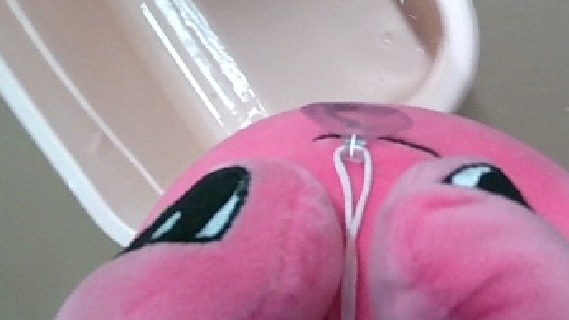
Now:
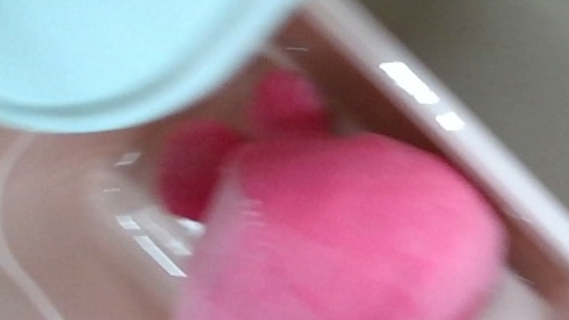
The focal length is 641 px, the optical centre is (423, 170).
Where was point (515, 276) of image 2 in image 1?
[404, 28]
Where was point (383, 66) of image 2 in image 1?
out of view
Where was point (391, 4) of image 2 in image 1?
out of view
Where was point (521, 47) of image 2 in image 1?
out of view
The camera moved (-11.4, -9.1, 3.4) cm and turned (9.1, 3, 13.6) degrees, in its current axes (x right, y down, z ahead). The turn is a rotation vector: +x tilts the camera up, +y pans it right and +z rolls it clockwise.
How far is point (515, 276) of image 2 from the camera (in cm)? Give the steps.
In image 1: (404, 28)
Lens distortion: small
Without the rotation = (404, 28) rotated by (-9.1, -3, -13.6) degrees = (351, 143)
Shift in x = 351 - 515 = -164 px
Pixels from centre = 351 - 423 = -72 px
Depth = (focal length * move right - pixels from centre * move ahead) / shift = (641 * (-11.4) - (-72) * 3.4) / (-164) = (-7307.4 - (-244.8)) / (-164) = -7062.6 / (-164) = 43.1 cm
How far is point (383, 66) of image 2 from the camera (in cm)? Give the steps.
In image 1: out of view, so can't triangulate
Depth ~ 30.7 cm
